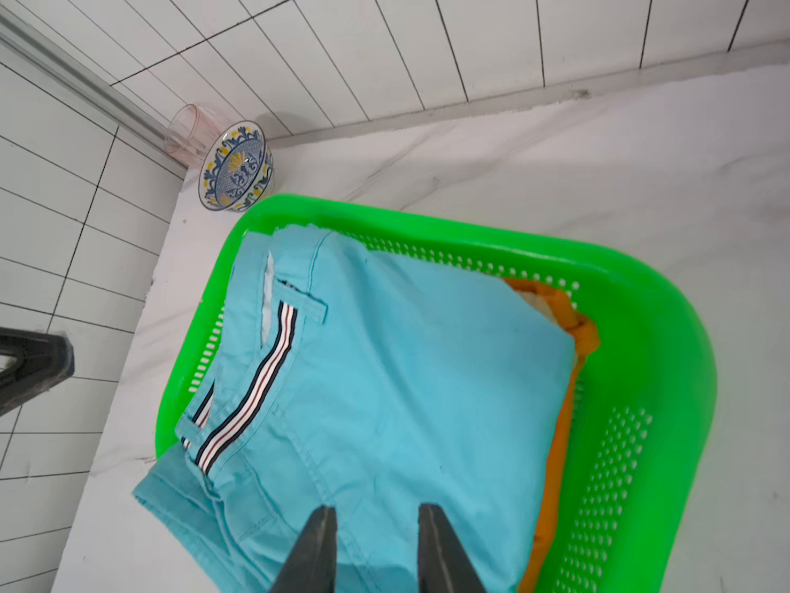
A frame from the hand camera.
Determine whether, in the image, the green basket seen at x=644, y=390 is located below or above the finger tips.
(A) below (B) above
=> (B)
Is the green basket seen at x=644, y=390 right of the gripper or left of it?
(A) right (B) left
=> (A)
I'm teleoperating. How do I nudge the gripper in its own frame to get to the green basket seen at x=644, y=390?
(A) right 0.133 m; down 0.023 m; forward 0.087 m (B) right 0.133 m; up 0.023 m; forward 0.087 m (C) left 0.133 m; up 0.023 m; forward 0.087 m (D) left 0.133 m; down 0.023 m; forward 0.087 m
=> (A)
